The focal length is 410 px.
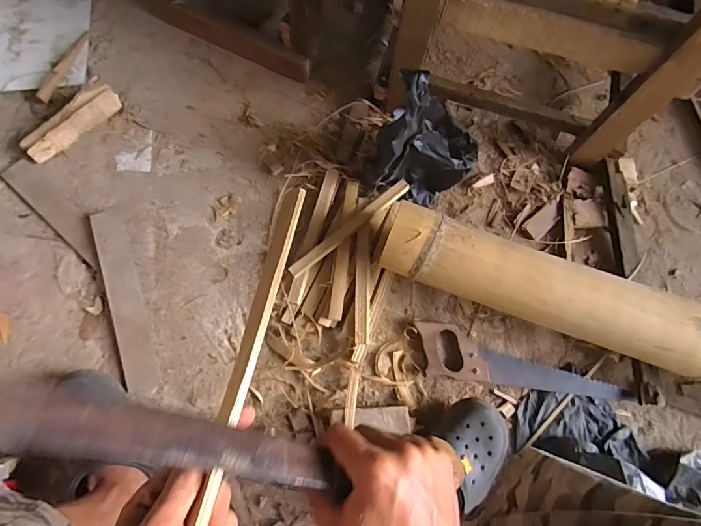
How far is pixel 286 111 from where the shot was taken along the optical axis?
885mm

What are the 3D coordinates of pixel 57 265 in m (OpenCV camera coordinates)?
(-0.529, 0.004, 0.748)

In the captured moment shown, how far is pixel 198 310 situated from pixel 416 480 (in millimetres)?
550

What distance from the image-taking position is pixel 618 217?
2.588 feet

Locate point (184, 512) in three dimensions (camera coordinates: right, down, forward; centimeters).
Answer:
(-9.8, 14.7, 24.5)

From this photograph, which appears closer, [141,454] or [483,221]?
[141,454]

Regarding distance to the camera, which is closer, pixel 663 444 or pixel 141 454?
pixel 141 454

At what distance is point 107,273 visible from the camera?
0.738m

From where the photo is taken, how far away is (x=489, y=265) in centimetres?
63.9

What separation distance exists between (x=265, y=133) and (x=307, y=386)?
0.513 meters

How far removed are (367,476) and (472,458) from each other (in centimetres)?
45.5

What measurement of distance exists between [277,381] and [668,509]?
21.24 inches

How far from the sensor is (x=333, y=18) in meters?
0.968

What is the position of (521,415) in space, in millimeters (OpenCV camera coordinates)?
(301, 269, 730)

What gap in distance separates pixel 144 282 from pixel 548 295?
2.234 ft

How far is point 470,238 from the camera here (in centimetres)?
65.5

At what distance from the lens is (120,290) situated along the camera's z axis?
72.7 cm

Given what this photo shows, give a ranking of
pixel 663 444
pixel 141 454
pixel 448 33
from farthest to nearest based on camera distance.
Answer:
1. pixel 448 33
2. pixel 663 444
3. pixel 141 454

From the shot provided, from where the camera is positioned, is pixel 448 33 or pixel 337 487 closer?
pixel 337 487

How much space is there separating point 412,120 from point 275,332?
41.4 cm

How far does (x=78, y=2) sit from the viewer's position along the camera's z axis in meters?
0.958

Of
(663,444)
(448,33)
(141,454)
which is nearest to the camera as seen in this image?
(141,454)

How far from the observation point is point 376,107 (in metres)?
0.866
